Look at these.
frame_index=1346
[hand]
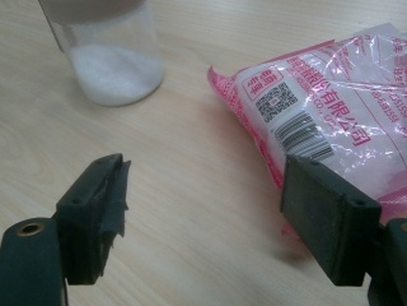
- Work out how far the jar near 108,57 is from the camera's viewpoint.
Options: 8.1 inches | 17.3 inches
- 8.1 inches
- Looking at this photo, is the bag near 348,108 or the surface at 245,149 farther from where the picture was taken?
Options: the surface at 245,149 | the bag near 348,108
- the surface at 245,149
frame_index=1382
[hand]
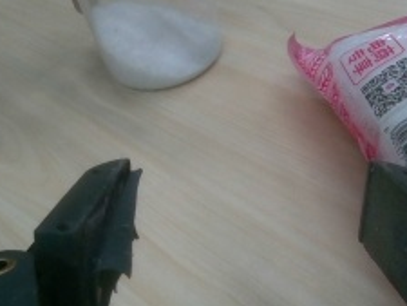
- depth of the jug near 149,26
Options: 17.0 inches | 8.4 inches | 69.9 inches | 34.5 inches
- 8.4 inches
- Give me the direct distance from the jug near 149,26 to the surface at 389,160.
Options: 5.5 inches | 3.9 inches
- 5.5 inches
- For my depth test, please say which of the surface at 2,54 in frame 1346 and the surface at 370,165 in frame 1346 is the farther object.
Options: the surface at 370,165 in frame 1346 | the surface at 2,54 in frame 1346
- the surface at 2,54 in frame 1346
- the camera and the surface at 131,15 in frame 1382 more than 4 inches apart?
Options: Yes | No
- Yes
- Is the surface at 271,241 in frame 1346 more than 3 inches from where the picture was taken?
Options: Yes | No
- Yes
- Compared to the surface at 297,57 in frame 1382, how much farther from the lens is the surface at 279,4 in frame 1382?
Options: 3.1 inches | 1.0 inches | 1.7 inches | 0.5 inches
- 3.1 inches
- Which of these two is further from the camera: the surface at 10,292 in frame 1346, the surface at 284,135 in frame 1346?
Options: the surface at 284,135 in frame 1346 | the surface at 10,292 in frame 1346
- the surface at 284,135 in frame 1346
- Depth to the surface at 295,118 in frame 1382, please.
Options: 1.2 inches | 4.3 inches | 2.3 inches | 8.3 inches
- 8.3 inches
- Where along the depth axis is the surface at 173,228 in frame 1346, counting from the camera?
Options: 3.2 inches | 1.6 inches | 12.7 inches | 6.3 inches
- 6.3 inches
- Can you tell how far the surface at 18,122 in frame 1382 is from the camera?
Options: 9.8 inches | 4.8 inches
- 9.8 inches
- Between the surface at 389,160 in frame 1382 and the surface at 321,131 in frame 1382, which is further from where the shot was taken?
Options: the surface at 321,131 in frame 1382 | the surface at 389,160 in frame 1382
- the surface at 321,131 in frame 1382
